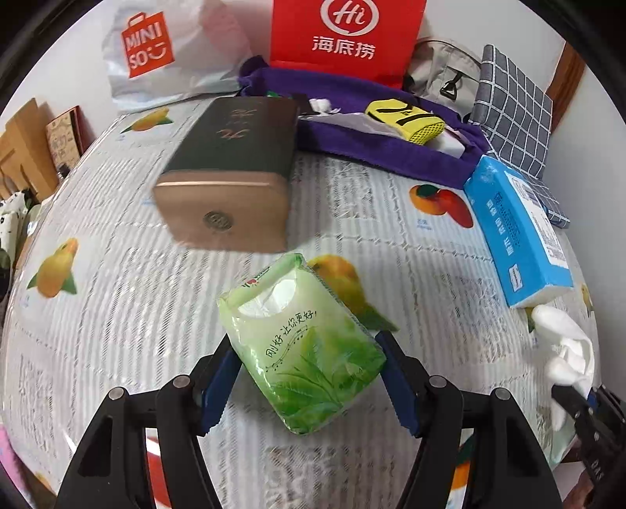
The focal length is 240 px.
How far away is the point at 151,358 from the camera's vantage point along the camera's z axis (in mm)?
118

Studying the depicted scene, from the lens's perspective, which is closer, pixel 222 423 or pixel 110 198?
pixel 222 423

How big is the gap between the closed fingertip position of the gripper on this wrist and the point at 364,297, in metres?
0.049

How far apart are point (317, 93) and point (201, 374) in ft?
1.262

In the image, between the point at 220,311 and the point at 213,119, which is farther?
the point at 213,119

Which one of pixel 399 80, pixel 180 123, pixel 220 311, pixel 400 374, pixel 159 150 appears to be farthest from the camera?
pixel 399 80

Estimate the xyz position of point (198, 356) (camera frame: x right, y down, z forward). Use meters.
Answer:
(-0.065, 0.049, 0.124)

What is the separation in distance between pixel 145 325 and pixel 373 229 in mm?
181

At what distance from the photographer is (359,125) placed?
0.185 metres

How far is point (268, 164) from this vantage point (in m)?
0.117

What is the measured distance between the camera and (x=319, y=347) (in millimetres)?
97

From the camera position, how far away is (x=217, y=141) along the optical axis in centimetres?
12.3

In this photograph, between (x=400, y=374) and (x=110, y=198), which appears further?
(x=110, y=198)

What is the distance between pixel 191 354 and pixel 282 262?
0.253 feet

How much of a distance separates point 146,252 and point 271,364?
0.433 ft

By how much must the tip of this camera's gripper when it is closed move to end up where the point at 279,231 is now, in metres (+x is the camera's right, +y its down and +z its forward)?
(-0.017, -0.059, 0.011)

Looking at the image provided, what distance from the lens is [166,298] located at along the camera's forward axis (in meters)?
0.138

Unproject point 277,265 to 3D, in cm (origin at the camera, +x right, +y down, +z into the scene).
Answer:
(-1.6, -0.4, 11.9)

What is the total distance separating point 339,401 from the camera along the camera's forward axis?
0.300 ft

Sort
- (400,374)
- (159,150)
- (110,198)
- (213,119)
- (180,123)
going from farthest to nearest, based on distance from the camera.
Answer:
(180,123), (159,150), (110,198), (213,119), (400,374)

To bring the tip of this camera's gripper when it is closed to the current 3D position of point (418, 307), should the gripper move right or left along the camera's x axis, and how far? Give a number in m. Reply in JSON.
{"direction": "right", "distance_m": 0.079}

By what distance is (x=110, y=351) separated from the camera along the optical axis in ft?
0.372

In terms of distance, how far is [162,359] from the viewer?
4.71 inches

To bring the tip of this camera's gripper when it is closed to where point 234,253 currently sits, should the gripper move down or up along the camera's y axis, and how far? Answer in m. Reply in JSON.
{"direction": "up", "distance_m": 0.048}

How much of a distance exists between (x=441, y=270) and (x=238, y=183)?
0.541 feet

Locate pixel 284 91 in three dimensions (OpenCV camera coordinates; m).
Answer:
(-0.037, -0.273, 0.289)

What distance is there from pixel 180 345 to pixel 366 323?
117 millimetres
